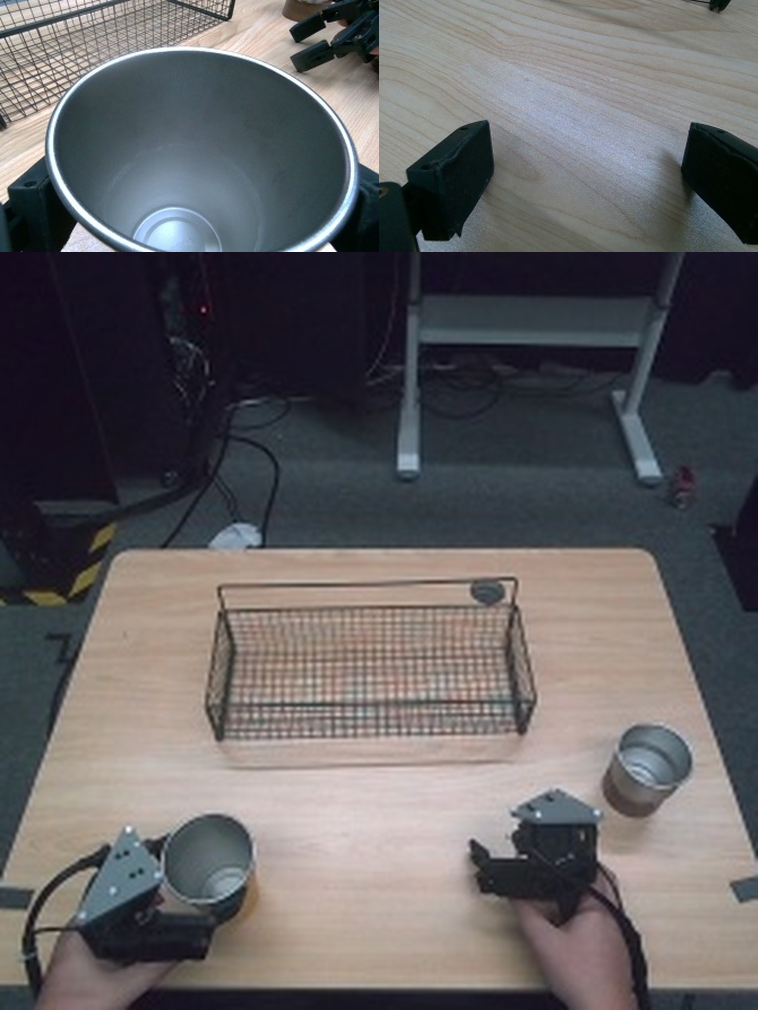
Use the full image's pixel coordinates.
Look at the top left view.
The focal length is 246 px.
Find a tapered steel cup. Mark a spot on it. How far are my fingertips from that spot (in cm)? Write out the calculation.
Where the fingertips would meet: at (186, 149), depth ≈ 11.2 cm
Tapered steel cup: at (201, 164), depth ≈ 12.2 cm
Ahead = object depth − fingertip depth = 12.2 − 11.2 = 1.0 cm
Right of the fingertips ≈ 0.9 cm
Down from the fingertips ≈ 0.8 cm
Distance = √(ahead² + right² + down²) = √(1.0² + 0.9² + 0.8²) = 1.6 cm
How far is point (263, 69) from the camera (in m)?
0.08
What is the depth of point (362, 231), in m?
0.06
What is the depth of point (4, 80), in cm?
27.6
